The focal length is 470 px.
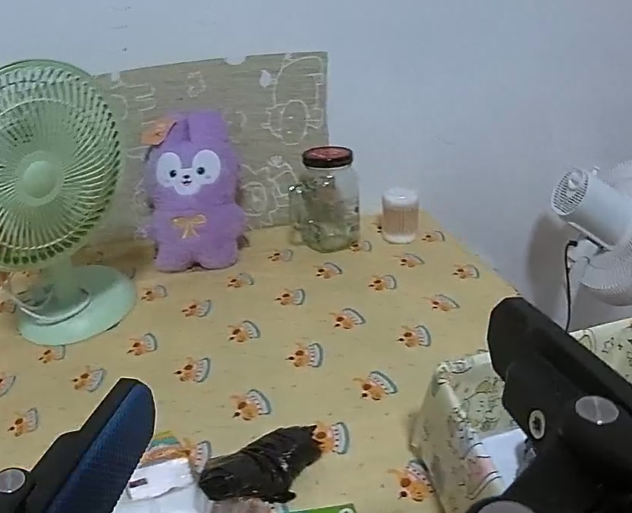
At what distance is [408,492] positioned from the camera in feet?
1.038

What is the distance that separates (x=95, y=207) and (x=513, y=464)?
46.9cm

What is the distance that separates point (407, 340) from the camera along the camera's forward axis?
0.486 m

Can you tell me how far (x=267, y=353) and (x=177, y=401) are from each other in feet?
0.357

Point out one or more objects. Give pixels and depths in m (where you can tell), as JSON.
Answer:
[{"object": "small swab cup", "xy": [400, 215], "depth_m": 0.680}, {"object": "green desk fan", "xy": [31, 192], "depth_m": 0.380}, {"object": "glass jar", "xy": [331, 204]}, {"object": "yellow tablecloth", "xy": [304, 321], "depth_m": 0.528}, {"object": "purple plush", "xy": [192, 200], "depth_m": 0.611}]

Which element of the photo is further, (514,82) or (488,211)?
(488,211)

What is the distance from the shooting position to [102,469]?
0.263 ft

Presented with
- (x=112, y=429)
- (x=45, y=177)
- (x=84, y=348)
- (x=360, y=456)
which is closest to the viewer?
(x=112, y=429)

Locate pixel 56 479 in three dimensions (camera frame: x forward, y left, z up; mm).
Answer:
(69, 48, -41)

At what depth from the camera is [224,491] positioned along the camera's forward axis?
288 mm

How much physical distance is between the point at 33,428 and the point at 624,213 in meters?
0.920

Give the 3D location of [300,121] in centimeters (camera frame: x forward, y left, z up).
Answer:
(70.4, 2.6, 20.9)

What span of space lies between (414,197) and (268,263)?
0.770ft

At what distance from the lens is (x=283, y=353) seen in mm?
478

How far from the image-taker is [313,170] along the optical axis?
63.6 centimetres

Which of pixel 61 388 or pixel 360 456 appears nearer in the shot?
pixel 360 456

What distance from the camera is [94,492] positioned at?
76 mm

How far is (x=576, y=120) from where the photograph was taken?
814 millimetres
